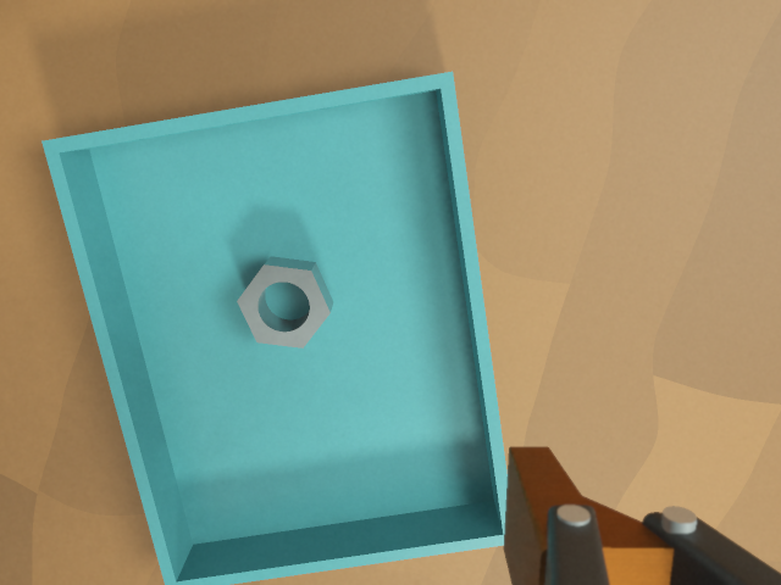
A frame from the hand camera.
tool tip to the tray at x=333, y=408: 0.12 meters
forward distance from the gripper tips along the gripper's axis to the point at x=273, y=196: 0.11 meters
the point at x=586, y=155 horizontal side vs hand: right
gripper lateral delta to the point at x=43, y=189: 0.08 meters left
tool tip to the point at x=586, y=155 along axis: 0.12 meters
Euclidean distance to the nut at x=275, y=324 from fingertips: 0.10 meters
